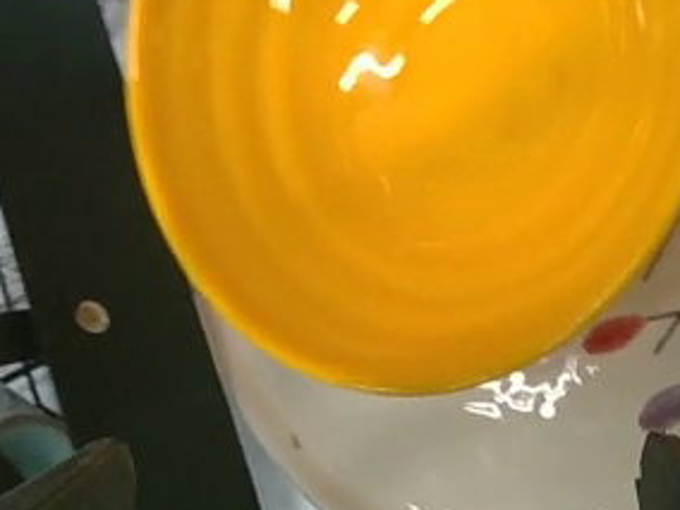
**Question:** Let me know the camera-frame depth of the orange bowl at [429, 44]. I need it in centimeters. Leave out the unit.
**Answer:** 20.7

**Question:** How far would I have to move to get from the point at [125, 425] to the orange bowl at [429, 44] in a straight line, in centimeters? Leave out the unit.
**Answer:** 11.1

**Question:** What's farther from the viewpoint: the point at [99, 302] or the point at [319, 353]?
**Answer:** point at [99, 302]

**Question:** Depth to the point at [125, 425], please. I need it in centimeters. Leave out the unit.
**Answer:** 22.3

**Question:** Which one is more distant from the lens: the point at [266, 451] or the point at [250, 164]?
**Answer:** point at [266, 451]

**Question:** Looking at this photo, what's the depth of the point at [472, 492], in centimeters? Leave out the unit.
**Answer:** 22.5

